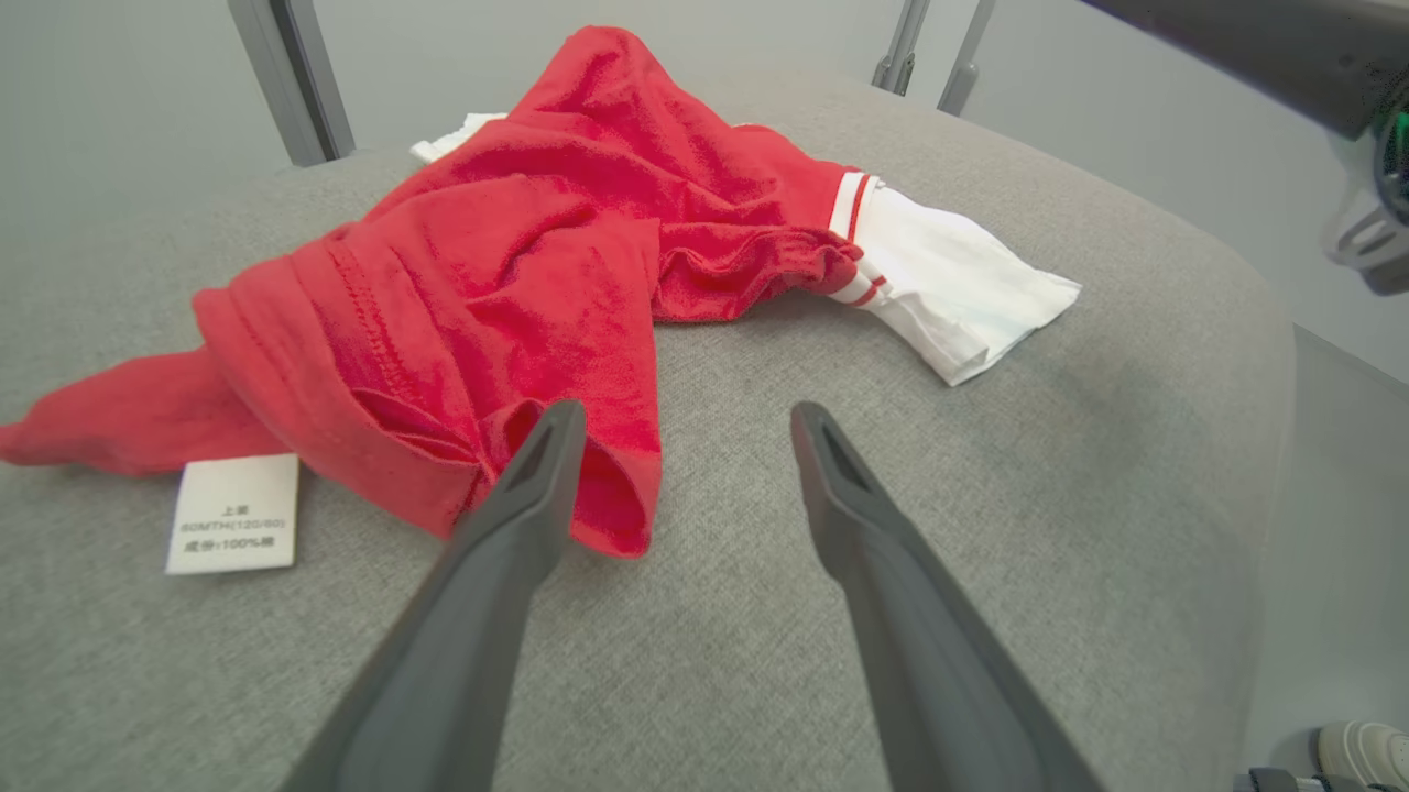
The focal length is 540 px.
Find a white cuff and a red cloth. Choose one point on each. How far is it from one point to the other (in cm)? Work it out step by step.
White cuff: at (965, 278), depth: about 25.7 cm
Red cloth: at (613, 216), depth: about 23.7 cm
Offset across the image: about 16.7 cm
Depth offset = 25.7 - 23.7 = 2.0 cm
Total distance = sqrt(offset across the image^2 + depth offset^2) = sqrt(16.7^2 + 2.0^2) = 16.8 cm
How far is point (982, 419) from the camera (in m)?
0.210
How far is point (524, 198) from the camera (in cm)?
20.2
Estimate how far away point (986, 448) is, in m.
0.200
